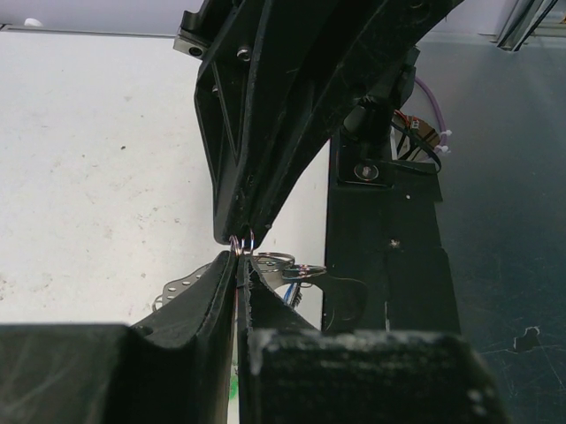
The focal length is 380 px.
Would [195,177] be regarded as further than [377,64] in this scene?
Yes

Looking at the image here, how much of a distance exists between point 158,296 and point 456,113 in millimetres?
492

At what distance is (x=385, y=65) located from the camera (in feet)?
0.47

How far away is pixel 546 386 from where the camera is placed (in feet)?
1.17

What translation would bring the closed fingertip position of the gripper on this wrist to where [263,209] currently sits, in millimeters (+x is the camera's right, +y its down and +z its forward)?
(10, -20, 12)

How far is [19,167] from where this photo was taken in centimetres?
49.6

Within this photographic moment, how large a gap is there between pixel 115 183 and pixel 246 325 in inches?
18.13

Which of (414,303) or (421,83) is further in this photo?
(421,83)

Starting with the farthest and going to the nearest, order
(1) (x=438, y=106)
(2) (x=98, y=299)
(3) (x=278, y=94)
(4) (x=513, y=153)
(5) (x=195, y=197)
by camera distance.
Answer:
(1) (x=438, y=106) → (4) (x=513, y=153) → (5) (x=195, y=197) → (2) (x=98, y=299) → (3) (x=278, y=94)

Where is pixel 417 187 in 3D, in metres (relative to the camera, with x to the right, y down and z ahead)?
(0.167, -0.030, 0.492)

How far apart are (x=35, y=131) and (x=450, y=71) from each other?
0.66 metres

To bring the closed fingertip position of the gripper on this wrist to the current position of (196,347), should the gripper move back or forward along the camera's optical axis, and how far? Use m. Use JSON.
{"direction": "back", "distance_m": 0.088}

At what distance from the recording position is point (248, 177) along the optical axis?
15.2cm

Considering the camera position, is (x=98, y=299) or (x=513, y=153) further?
(x=513, y=153)

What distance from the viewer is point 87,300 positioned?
386mm

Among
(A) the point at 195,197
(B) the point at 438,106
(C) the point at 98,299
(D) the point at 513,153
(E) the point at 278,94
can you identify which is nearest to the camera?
(E) the point at 278,94

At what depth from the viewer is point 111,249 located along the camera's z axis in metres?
0.42

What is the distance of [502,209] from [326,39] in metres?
0.42

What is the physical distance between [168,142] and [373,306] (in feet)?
1.14

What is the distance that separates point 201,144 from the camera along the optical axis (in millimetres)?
533

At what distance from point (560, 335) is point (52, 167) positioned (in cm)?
61.9

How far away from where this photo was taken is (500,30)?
70.9 cm

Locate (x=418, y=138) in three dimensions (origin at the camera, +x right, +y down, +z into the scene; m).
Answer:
(0.188, -0.103, 0.551)

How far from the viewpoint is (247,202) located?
0.16 meters

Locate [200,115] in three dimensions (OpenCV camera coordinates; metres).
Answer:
(-0.040, -0.047, 0.182)

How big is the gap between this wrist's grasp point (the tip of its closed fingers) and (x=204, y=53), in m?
0.10

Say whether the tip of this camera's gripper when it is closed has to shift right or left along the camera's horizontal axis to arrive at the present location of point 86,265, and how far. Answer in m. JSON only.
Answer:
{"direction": "left", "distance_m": 0.203}
